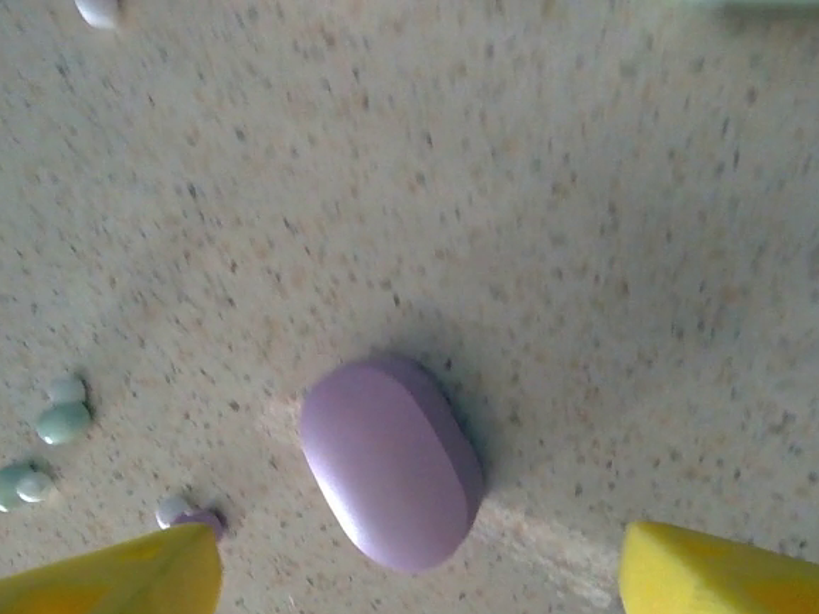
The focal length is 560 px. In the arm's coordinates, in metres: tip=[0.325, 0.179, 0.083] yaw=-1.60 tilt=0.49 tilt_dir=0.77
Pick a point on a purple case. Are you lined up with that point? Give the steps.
Purple case: pixel (391, 460)
Going straight down, the gripper lands at: (505, 437)
Error right in the picture ≈ -0.025 m
Error up in the picture ≈ -0.002 m
Picture right, in the arm's axes = (cos(yaw), sin(yaw)) = (cos(-1.60), sin(-1.60)) = (-0.029, -1.000)
Picture up, in the arm's axes = (-sin(yaw), cos(yaw)) = (1.000, -0.029)
Move = error right × picture right + error up × picture up = -0.025 × (-0.029, -1.000) + (-0.002) × (1.000, -0.029) = (-0.001, 0.025) m
New position = tip + move = (0.325, 0.179) + (-0.001, 0.025) = (0.324, 0.204) m
Length of the move = √((-0.001)² + 0.025²) = 0.025 m
Lined up (within 0.02 m)? 0.025 ≥ 0.02, so no
